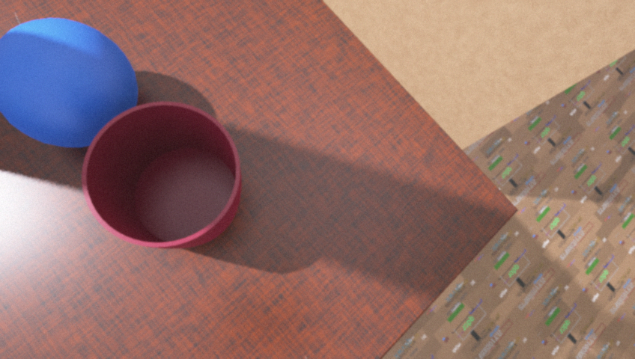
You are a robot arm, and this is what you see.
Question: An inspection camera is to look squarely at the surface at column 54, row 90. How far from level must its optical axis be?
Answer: 53 deg

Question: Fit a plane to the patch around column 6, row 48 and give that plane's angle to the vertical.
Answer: 67 deg

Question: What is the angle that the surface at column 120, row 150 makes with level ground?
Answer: 88 deg

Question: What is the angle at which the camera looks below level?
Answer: 74 deg

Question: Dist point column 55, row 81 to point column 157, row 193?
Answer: 8 centimeters

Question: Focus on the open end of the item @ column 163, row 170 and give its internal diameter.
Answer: 7 centimeters

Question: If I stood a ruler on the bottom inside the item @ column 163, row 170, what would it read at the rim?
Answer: 6 centimeters

